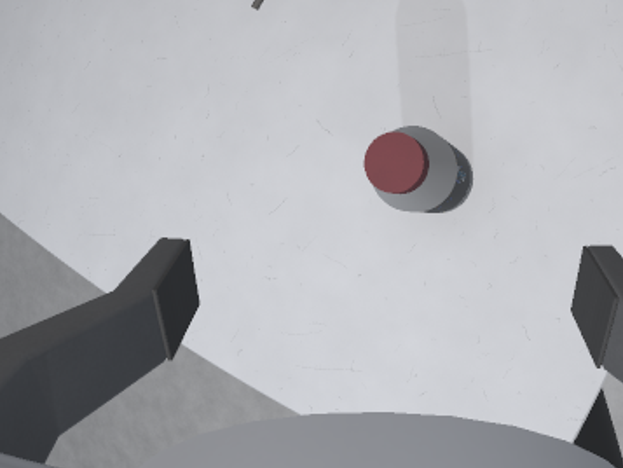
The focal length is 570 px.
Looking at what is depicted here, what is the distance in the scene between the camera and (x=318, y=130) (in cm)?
41.6

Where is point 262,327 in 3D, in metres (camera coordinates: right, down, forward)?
(-0.038, 0.072, 0.438)

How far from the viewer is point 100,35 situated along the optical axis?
19.91 inches

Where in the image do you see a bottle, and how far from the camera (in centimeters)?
(417,170), 26.6 centimeters

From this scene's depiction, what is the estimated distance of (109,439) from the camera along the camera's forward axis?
5.737 ft

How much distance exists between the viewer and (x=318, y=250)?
1.371 feet

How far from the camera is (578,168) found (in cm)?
34.3

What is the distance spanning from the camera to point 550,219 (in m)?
0.351

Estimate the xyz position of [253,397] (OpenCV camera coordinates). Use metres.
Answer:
(-0.163, 0.446, 1.516)

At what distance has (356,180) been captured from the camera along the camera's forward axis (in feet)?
1.328

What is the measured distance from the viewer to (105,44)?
502 mm
